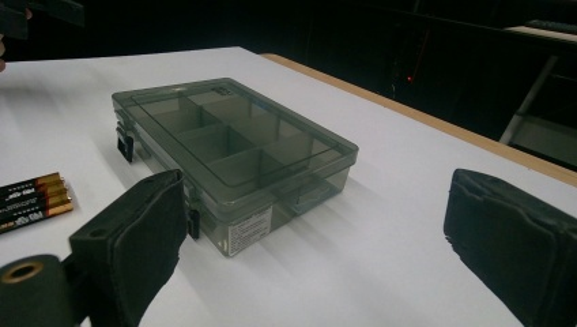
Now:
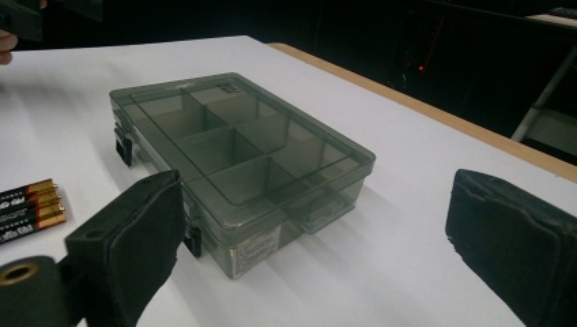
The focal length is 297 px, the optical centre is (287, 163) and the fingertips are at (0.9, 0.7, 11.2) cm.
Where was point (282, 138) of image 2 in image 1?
[273, 133]
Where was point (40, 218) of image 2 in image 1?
[49, 206]
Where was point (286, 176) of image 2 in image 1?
[276, 164]
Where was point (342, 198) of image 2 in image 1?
[328, 183]
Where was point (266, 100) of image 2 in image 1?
[257, 101]
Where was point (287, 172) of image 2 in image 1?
[277, 161]
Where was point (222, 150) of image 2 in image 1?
[218, 143]
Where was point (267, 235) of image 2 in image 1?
[260, 215]
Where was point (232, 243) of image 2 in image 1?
[227, 219]
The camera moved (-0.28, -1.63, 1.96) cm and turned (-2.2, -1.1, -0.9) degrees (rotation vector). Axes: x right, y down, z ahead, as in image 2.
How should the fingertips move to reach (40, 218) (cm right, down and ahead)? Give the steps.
In image 1: (49, 206)
Lens distortion: small
With the camera's turn undone = (49, 206) rotated by (2.2, 1.1, 0.9) degrees = (59, 190)
Disparity in y = 190 - 218 = -28 px
Pixels from centre = 190 - 163 = 27 px
Depth = (focal length * move down - pixels from centre * move ahead) / disparity = (297 * (-1.63) - 27 * 1.96) / (-28) = (-484.11 - 52.92) / (-28) = -537.03 / (-28) = 19.2 cm
Right of the camera ~ -16.2 cm
Down from the camera ~ 3.6 cm
From the fingertips = (right, down, depth) - fingertips = (-16.2, 3.6, 19.2) - (0.9, 0.7, 11.2) = (-17.1, 2.9, 8.0) cm
Would closing now pinch that exact spot? no
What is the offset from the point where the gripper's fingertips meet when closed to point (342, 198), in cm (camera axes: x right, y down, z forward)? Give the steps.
In image 1: (328, 183)
Lens distortion: small
With the camera's turn undone = (328, 183) rotated by (2.2, 1.1, 0.9) degrees = (334, 172)
Disparity in y = 172 - 198 = -26 px
Pixels from centre = 172 - 163 = 9 px
Depth = (focal length * move down - pixels from centre * move ahead) / disparity = (297 * (-1.63) - 9 * 1.96) / (-26) = (-484.11 - 17.64) / (-26) = -501.75 / (-26) = 19.3 cm
Right of the camera = (x - centre x) * depth / focal length = (342 - 287) * 19.3 / 297 = 3.6 cm
Down from the camera = (y - centre y) * depth / focal length = (198 - 163) * 19.3 / 297 = 2.3 cm
From the fingertips = (right, down, depth) - fingertips = (3.6, 2.3, 19.3) - (0.9, 0.7, 11.2) = (2.7, 1.6, 8.1) cm
Would closing now pinch that exact spot? no
